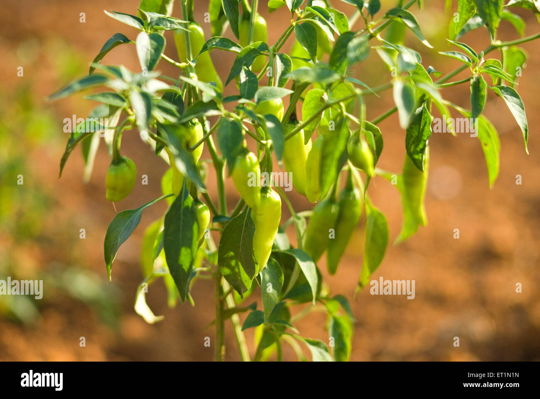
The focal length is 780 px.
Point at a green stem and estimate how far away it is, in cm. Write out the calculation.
Pixel: (317, 115)
Edges: (285, 136), (355, 94)
Size in the image = sqrt((355 - 285)^2 + (136 - 94)^2) = 82 px
Physical size ≈ 4.9 cm
Distance = focal length * physical size / size in the image = 780 * 4.9 / 82 = 46.6 cm
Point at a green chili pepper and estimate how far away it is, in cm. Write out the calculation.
Pixel: (344, 223)
Edges: (330, 273), (351, 172)
Size in the image = sqrt((351 - 330)^2 + (273 - 172)^2) = 103 px
Physical size ≈ 7.7 cm
Distance = focal length * physical size / size in the image = 780 * 7.7 / 103 = 58.3 cm
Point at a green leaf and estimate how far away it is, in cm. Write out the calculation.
Pixel: (181, 240)
Edges: (182, 303), (185, 179)
Size in the image = sqrt((185 - 182)^2 + (303 - 179)^2) = 124 px
Physical size ≈ 7.1 cm
Distance = focal length * physical size / size in the image = 780 * 7.1 / 124 = 44.7 cm
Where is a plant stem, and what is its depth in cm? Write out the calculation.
Pixel: (219, 320)
Edges: (218, 269), (220, 361)
Size in the image = sqrt((220 - 218)^2 + (361 - 269)^2) = 92 px
Physical size ≈ 6.9 cm
Distance = focal length * physical size / size in the image = 780 * 6.9 / 92 = 58.5 cm
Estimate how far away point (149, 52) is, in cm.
45.0
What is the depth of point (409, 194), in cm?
59.7
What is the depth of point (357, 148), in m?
0.466
